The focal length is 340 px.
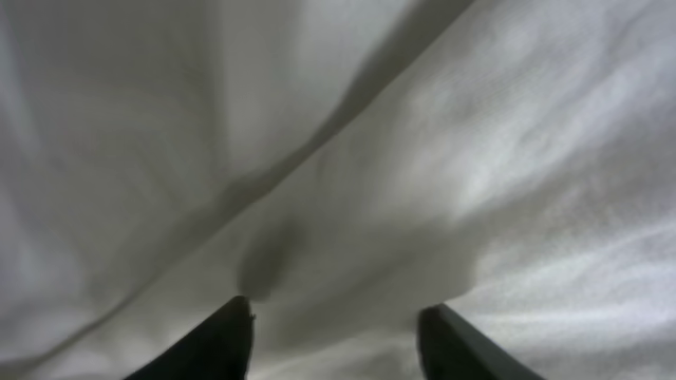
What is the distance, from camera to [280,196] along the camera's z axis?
9.8 centimetres

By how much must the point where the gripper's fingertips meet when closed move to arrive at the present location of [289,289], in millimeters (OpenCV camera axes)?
(-15, -2, 18)

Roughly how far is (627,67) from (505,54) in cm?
2.1

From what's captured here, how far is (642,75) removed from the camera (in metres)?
0.063

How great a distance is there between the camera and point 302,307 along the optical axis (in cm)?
11.5

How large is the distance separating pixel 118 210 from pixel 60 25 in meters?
0.060

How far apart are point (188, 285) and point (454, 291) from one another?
0.094 m

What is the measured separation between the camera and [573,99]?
0.067 m

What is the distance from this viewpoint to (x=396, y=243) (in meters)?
0.093

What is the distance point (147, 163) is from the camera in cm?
10.8

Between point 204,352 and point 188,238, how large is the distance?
0.061 metres

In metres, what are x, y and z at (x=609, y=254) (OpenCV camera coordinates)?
(0.063, 0.015, 0.078)

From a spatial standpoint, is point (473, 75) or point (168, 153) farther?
point (168, 153)

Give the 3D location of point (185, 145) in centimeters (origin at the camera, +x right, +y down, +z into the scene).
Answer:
(-4.4, -1.3, 10.1)

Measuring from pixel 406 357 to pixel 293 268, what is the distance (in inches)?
1.83

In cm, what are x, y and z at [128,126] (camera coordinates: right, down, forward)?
(-6.3, -1.9, 10.4)

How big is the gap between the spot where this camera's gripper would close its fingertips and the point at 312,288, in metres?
0.017

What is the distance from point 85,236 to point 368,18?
135 mm

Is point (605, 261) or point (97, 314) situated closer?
point (605, 261)

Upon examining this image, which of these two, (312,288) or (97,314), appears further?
(97,314)

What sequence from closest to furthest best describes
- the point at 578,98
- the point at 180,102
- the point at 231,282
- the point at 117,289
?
the point at 578,98 < the point at 180,102 < the point at 231,282 < the point at 117,289

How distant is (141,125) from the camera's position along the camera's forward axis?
0.102 meters

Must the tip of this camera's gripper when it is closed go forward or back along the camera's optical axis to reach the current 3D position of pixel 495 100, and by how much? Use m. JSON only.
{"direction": "back", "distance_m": 0.023}

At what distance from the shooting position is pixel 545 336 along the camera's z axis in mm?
92

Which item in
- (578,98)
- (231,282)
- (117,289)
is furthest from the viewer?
(117,289)

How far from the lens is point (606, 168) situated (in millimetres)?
71

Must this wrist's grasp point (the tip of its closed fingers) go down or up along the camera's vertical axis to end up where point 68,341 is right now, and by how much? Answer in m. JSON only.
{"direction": "down", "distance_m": 0.045}
